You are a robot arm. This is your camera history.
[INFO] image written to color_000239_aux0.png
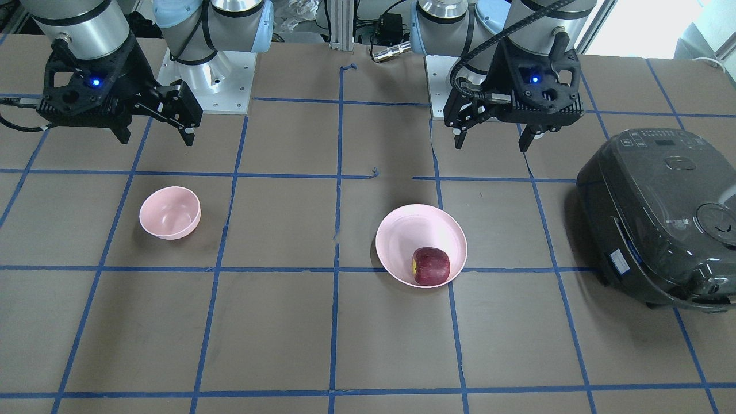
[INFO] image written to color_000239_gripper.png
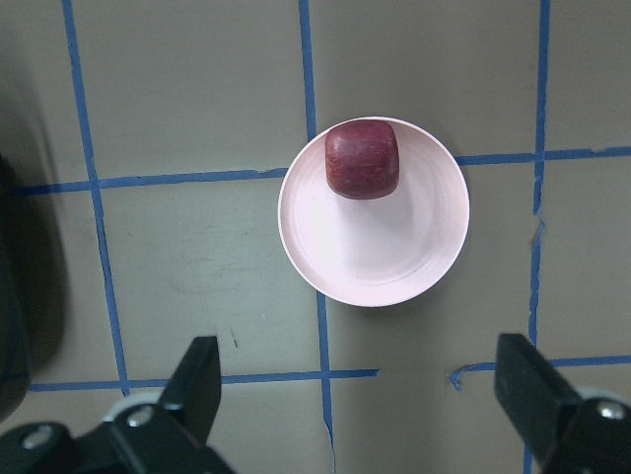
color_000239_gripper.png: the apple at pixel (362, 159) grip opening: 6.7 cm.
